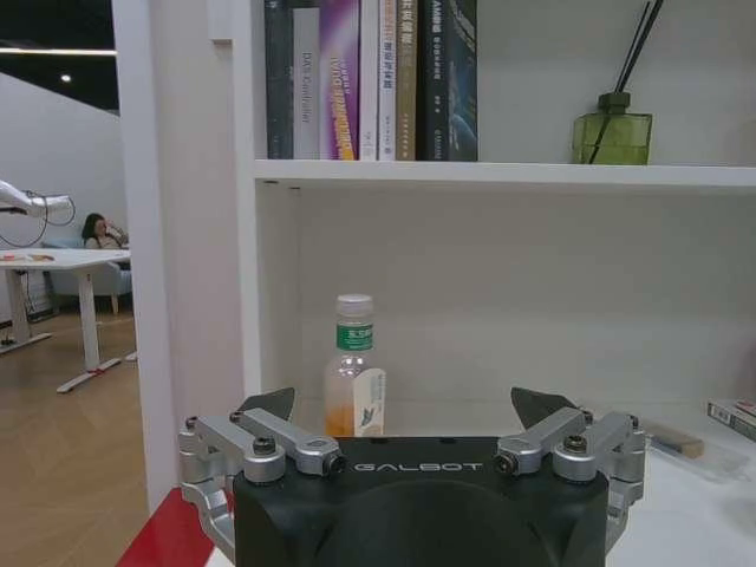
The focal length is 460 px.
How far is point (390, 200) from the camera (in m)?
0.66
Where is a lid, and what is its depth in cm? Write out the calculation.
Position in the image: (352, 304)
Opposite edges: (337, 305), (372, 305)
Apparent size = 372 − 337 = 35 px
Actual size ≈ 3.7 cm
Distance from the camera = focal length × actual size ÷ apparent size = 460 × 3.7 ÷ 35 = 48.6 cm
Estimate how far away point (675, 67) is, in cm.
63.4
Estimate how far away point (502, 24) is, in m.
0.62
